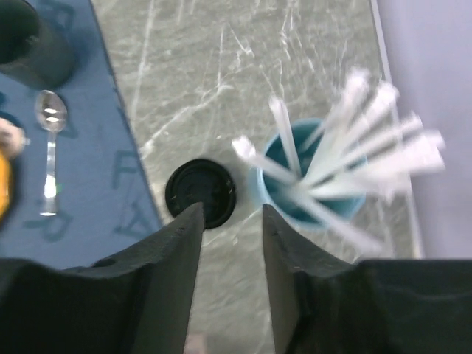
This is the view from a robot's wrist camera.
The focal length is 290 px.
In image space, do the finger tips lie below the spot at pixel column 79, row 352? No.
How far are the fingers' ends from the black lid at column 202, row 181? The distance from the fingertips to the black lid at column 202, row 181 is 23.3 centimeters.
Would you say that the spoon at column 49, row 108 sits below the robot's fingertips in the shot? No.
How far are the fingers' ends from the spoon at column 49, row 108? The distance from the fingertips to the spoon at column 49, row 108 is 37.9 centimeters.
